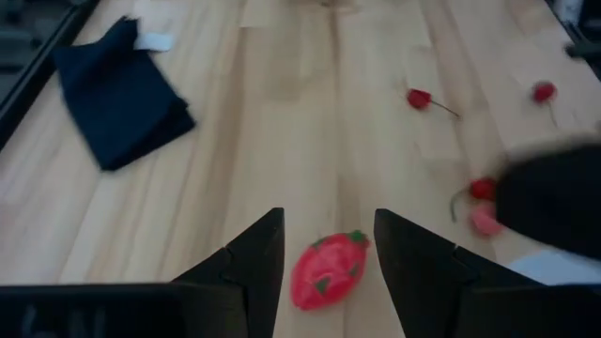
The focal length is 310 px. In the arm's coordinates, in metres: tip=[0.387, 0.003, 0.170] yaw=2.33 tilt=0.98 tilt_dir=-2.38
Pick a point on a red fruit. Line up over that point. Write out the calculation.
Red fruit: at (329, 270)
Where the gripper would land: (318, 318)
Gap right in the image ~ 0.008 m
Gap up in the image ~ 0.024 m
Image right, in the arm's axes = (cos(yaw), sin(yaw)) = (cos(2.33), sin(2.33)) = (-0.688, 0.725)
Image up, in the arm's axes = (-sin(yaw), cos(yaw)) = (-0.725, -0.688)
Move = gap right * image right + gap up * image up = 0.008 * (-0.688, 0.725) + 0.024 * (-0.725, -0.688) = (-0.023, -0.011) m
Target = tip + move = (0.387, 0.003) + (-0.023, -0.011) = (0.364, -0.008) m
Length of the move = sqrt((-0.023)**2 + (-0.011)**2) = 0.025 m
Lined up already (within 0.02 m)? 0.025 >= 0.02, so no
